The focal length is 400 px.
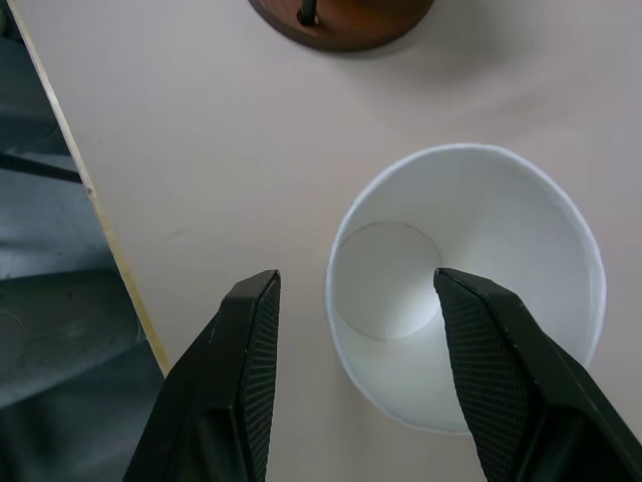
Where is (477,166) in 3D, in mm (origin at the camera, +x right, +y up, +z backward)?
(46, 22, -114)

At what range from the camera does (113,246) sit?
0.18 metres

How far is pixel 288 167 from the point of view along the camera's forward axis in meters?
0.19

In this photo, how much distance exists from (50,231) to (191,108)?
88.9 centimetres

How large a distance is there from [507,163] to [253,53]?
13.4 centimetres

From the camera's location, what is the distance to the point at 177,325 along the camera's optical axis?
7.14 inches

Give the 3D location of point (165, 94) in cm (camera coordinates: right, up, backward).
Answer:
(-7.1, 6.9, -18.4)

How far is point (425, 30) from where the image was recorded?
195 millimetres

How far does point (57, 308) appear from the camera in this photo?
317 millimetres

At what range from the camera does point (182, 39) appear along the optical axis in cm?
18.6

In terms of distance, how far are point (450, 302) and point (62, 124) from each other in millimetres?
186

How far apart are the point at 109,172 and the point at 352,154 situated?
0.11 m

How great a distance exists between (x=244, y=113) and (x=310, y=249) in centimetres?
7.1

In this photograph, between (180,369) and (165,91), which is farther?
(165,91)

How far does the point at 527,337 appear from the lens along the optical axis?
0.222ft

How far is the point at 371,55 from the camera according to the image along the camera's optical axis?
193 millimetres

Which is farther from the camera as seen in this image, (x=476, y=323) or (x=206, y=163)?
(x=206, y=163)

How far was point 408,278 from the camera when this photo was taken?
0.19 metres

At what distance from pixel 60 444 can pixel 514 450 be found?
1.04 meters

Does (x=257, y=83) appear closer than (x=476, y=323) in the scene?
No

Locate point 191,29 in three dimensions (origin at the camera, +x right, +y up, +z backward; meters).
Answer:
(-0.060, 0.101, -0.186)
